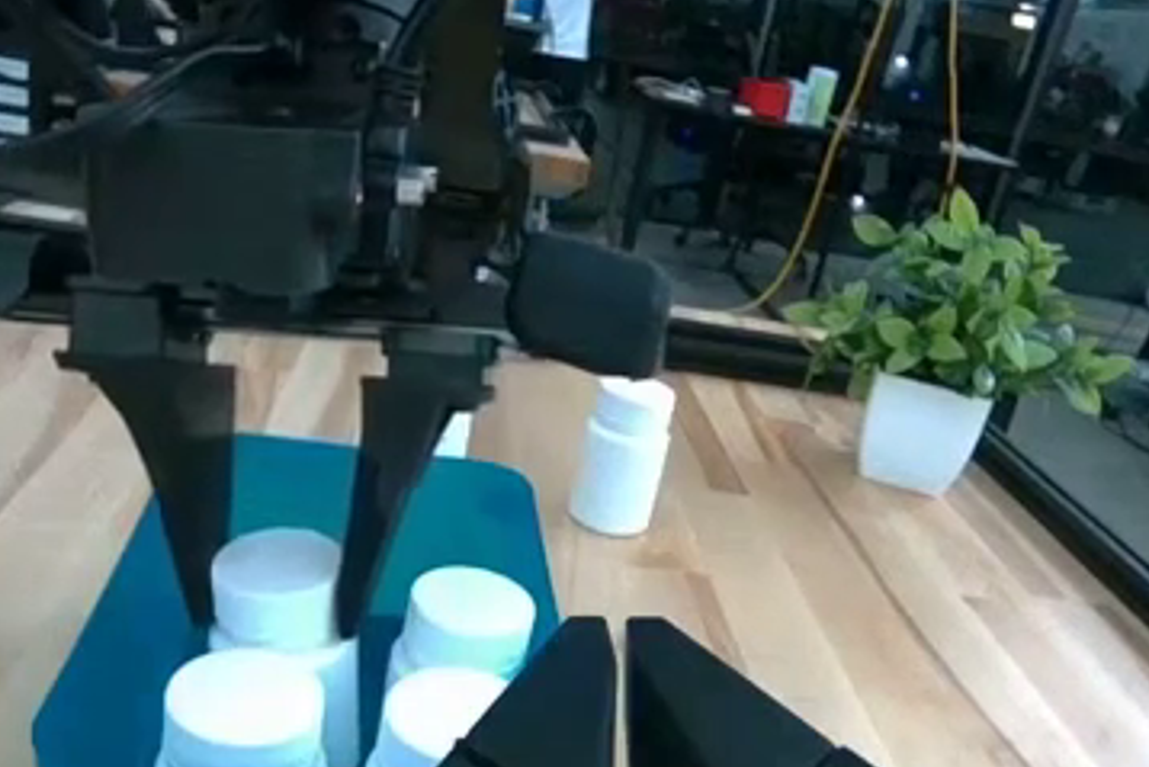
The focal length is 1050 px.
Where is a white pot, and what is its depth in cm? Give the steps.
Location: (919, 434)
Opposite edges: (865, 423), (971, 450)
Size in pixels = √((971 - 865)² + (450 - 423)²) = 109 px
Physical size ≈ 6.0 cm
Distance = focal length × physical size / size in pixels = 1050 × 6.0 / 109 = 57.8 cm
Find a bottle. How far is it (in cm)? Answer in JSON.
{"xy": [621, 473], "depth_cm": 48.8}
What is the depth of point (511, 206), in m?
0.26
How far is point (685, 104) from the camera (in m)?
3.59
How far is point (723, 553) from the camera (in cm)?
50.5
